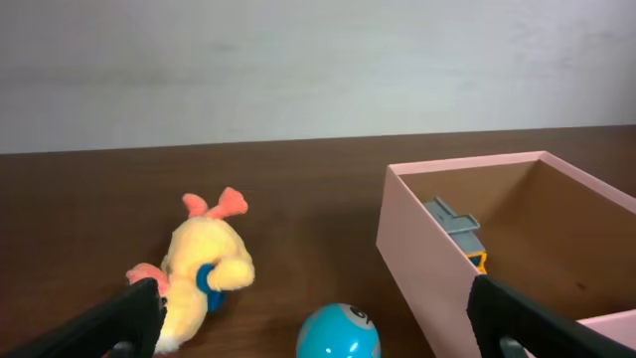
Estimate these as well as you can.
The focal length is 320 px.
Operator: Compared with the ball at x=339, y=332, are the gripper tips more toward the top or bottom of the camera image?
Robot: The gripper tips are closer to the top edge than the ball at x=339, y=332.
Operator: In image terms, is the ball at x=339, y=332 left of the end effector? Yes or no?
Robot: No.
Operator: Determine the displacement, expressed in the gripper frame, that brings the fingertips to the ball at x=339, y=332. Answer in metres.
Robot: It's 0.013 metres right, 0.108 metres down and 0.072 metres forward.
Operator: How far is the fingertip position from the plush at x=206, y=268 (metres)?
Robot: Estimated at 0.197 metres.
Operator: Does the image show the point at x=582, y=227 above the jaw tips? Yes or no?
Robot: Yes.
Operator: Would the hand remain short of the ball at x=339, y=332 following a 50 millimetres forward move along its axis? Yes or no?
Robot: Yes.
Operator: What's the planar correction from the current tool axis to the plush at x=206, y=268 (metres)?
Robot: It's 0.093 metres left and 0.110 metres down.
